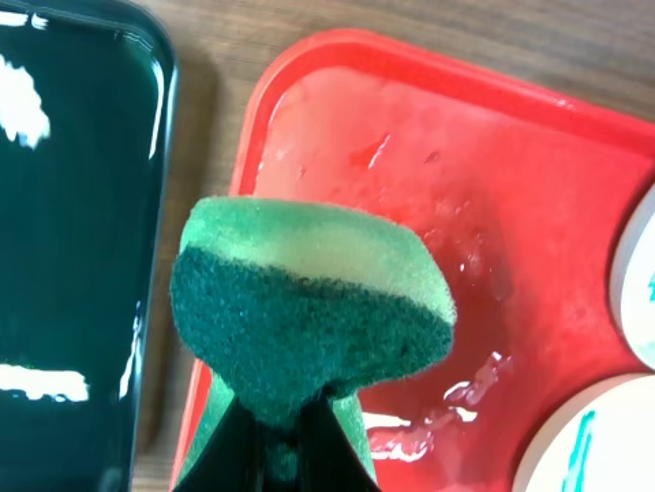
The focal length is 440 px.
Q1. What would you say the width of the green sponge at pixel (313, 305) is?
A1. I'd estimate 48 mm.

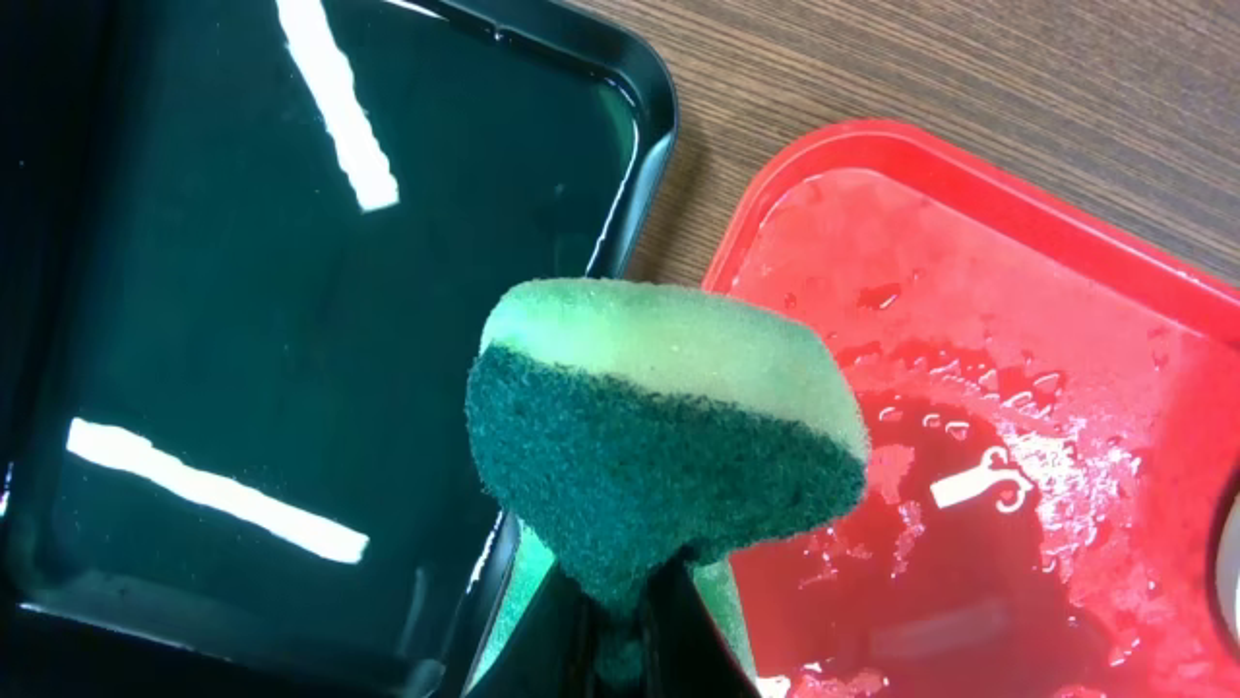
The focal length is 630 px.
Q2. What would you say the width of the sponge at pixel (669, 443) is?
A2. I'd estimate 48 mm.

